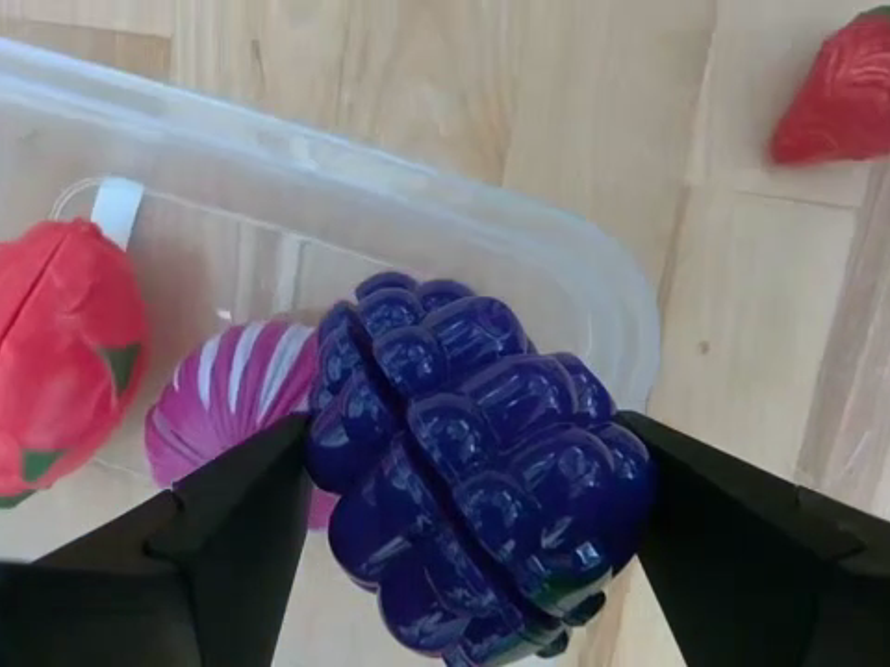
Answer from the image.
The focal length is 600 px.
(1) how much do we shift the wrist sideways to center the fingers on the red fruit
Answer in cm. Answer in JSON. Count right as positive.
Solution: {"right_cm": -9.5}
(2) how much do we shift the wrist sideways to center the fingers on the red strawberry
Answer in cm. Answer in JSON. Count right as positive.
Solution: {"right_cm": 9.0}
(3) How much higher or lower than the tool line is the red strawberry, as seen by the wrist camera in cm? Answer in JSON. Count down as positive.
Solution: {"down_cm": -6.2}
(4) Advance the TCP 8.7 cm along its approach direction: would it remain short of the red strawberry? Answer in JSON.
Solution: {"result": false}
